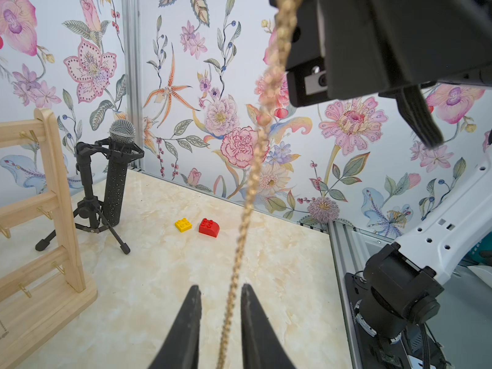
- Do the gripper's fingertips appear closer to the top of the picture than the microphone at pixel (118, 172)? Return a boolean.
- False
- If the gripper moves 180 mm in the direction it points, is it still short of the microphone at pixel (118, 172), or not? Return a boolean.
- True
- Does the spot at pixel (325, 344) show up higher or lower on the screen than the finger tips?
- Lower
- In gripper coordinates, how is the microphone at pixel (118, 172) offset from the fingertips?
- Left by 228 mm / down by 106 mm / forward by 351 mm
